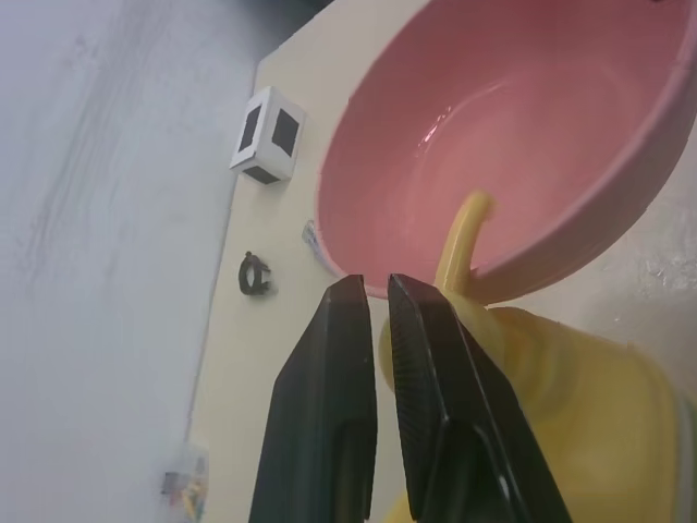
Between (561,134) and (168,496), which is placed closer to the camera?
(561,134)

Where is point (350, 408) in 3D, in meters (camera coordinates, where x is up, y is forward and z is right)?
(-0.020, 0.060, 0.000)

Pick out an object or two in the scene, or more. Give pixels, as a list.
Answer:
- small black ring (254,272)

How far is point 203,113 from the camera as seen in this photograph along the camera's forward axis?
2.330 ft

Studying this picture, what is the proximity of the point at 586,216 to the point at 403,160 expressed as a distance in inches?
4.92

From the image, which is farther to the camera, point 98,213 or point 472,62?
point 98,213

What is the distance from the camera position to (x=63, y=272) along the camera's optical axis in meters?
0.538

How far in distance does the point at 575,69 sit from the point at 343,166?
0.103 meters

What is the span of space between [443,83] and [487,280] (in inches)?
4.95

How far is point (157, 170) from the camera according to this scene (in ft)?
2.108

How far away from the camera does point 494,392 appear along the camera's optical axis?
0.064 metres

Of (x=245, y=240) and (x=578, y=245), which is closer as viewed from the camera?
(x=578, y=245)

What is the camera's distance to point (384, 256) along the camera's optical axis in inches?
7.43

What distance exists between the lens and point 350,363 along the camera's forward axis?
66 mm

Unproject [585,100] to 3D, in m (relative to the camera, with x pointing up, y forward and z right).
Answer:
(0.061, 0.160, 0.089)

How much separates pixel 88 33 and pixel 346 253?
0.648 metres

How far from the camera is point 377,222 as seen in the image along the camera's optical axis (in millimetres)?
202

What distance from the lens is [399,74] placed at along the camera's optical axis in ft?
0.663
